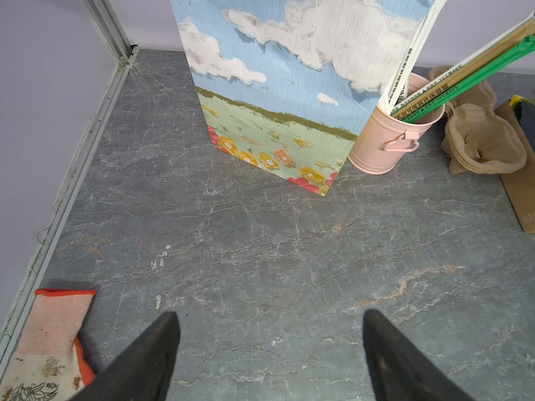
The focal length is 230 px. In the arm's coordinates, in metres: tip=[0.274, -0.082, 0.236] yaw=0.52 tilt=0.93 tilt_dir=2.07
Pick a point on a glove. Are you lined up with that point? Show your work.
Glove: pixel (49, 333)
Going straight down, the gripper lands at: (258, 321)
Offset right in the picture: about -0.252 m
Offset up in the picture: about -0.010 m
Picture right, in the arm's axes = (cos(yaw), sin(yaw)) = (cos(0.52), sin(0.52)) = (0.868, 0.497)
Picture up, in the arm's axes = (-sin(yaw), cos(yaw)) = (-0.497, 0.868)
Move = offset right * picture right + offset up * picture up = -0.252 * (0.868, 0.497) + (-0.010) * (-0.497, 0.868) = (-0.214, -0.134) m
New position = tip + move = (0.274, -0.082) + (-0.214, -0.134) = (0.060, -0.216) m
Distance to move = sqrt((-0.214)^2 + (-0.134)^2) = 0.252 m
Lined up (within 0.02 m)? 0.252 >= 0.02, so no
